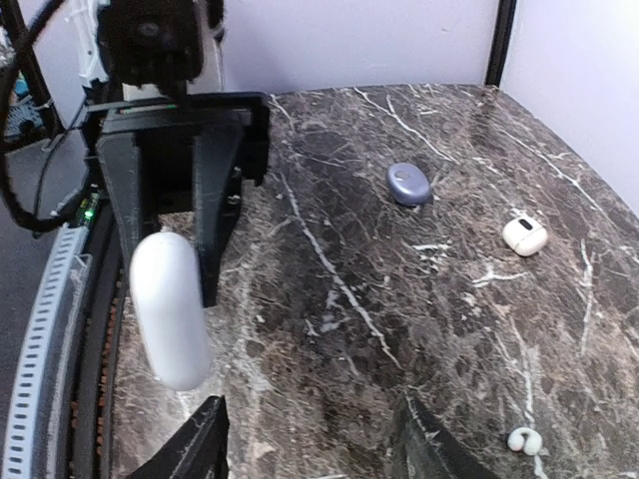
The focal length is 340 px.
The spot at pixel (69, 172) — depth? About 18.6 inches.
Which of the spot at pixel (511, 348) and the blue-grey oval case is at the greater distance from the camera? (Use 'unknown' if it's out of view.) The blue-grey oval case lies farther out.
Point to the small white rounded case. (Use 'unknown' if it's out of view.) (524, 236)
